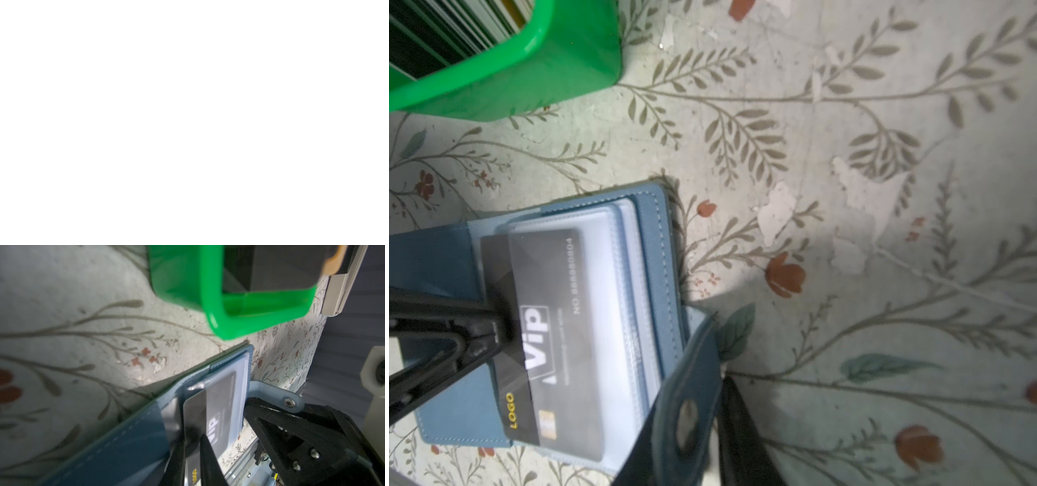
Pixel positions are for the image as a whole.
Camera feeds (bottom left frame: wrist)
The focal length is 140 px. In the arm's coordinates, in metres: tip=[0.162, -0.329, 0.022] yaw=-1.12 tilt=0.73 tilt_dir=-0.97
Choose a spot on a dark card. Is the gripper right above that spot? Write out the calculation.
Dark card: at (216, 411)
Where the gripper would land: (191, 444)
Offset right in the image ~ 0.025 m
Offset up in the image ~ 0.012 m
Image right, in the arm's axes = (cos(yaw), sin(yaw)) = (cos(-1.12), sin(-1.12)) = (0.436, -0.900)
Image up, in the arm's axes = (-sin(yaw), cos(yaw)) = (0.900, 0.436)
Move = offset right * image right + offset up * image up = 0.025 * (0.436, -0.900) + 0.012 * (0.900, 0.436) = (0.022, -0.017) m
Goal = tip + move = (0.162, -0.329) + (0.022, -0.017) = (0.184, -0.346) m
Distance to move = sqrt(0.022**2 + (-0.017)**2) = 0.028 m
Lined up (within 0.02 m)? 0.028 >= 0.02, so no
